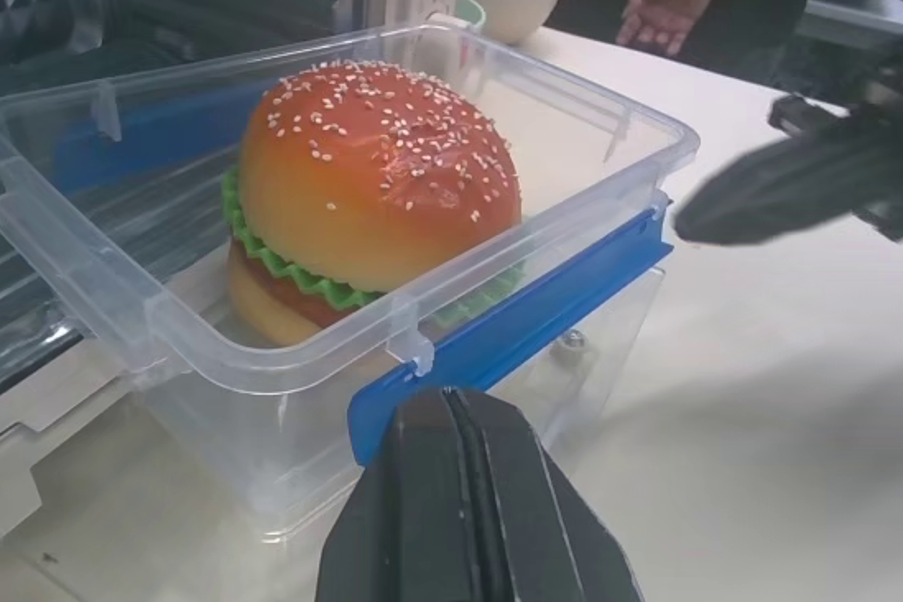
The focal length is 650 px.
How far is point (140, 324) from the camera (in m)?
0.134
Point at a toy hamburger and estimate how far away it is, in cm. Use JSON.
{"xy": [374, 176], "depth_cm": 17.3}
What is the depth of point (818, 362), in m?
0.277
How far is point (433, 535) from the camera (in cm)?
6.3
